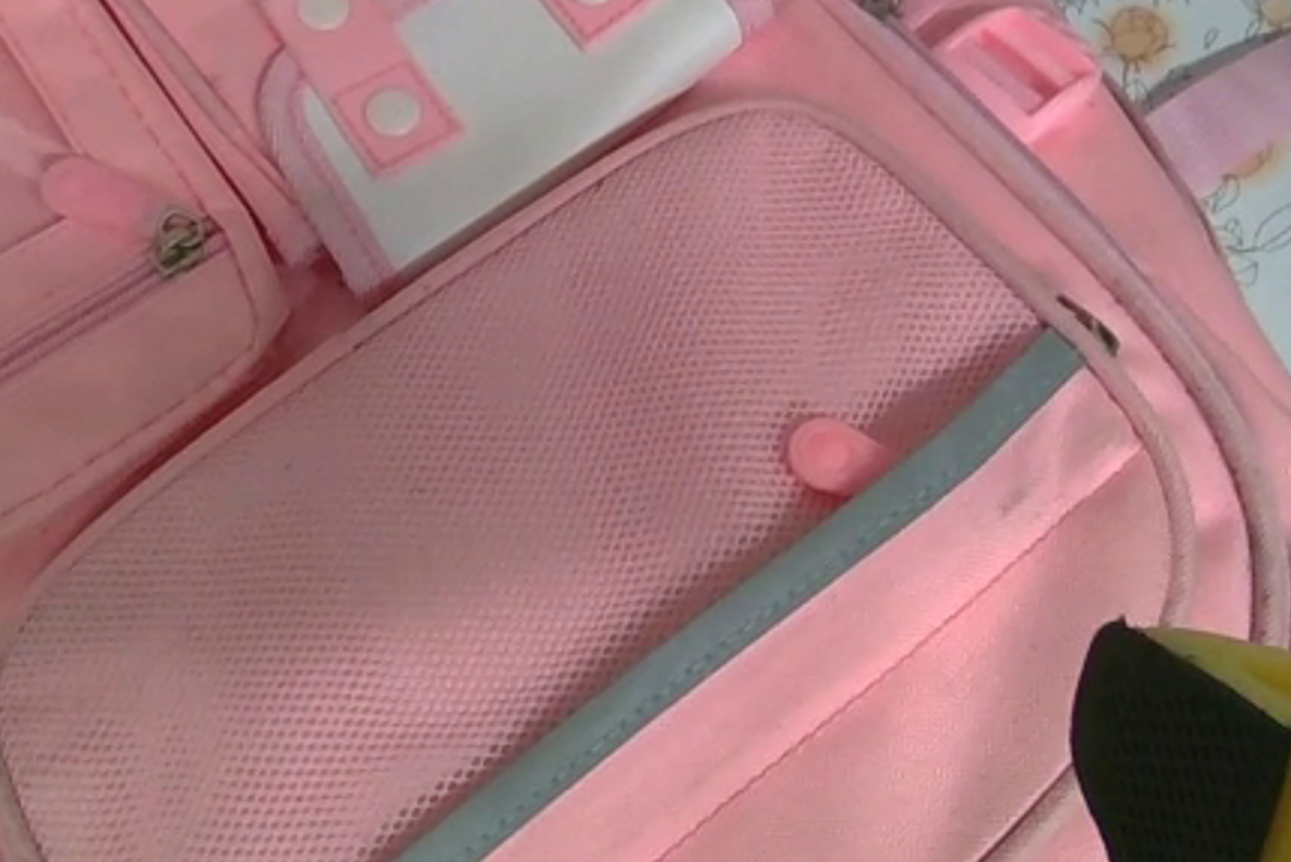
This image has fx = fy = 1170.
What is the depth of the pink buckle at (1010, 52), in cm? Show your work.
Actual span ~ 3.3 cm
Opposite edges: (976, 18), (1073, 116)
Span in the image = sqrt((1073 - 976)**2 + (116 - 18)**2) = 138 px
Distance from the camera = focal length * actual span / span in the image = 1170 * 3.3 / 138 = 28.0 cm
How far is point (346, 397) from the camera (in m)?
0.24
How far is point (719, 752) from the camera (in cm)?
20.5
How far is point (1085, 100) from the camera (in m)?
0.28
